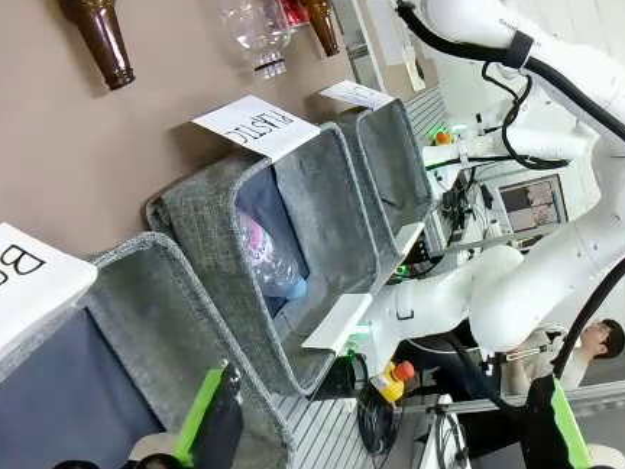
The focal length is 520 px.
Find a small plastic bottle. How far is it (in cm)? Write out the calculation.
Position in the image: (275, 265)
Edge pixels: (257, 222), (288, 298)
Size in pixels = √((288 − 257)² + (298 − 222)²) = 82 px
Actual size ≈ 10.3 cm
Depth = focal length × actual size / size in pixels = 520 × 10.3 / 82 = 65.3 cm
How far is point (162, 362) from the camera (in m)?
0.409
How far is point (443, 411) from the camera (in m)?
1.276
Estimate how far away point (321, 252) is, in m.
0.723
